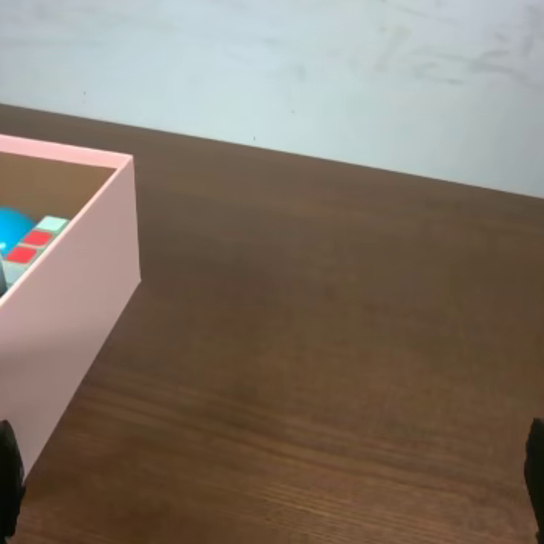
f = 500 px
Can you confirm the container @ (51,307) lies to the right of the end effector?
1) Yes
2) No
2)
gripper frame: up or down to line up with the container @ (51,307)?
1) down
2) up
1)
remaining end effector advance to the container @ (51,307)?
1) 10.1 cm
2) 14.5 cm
2)
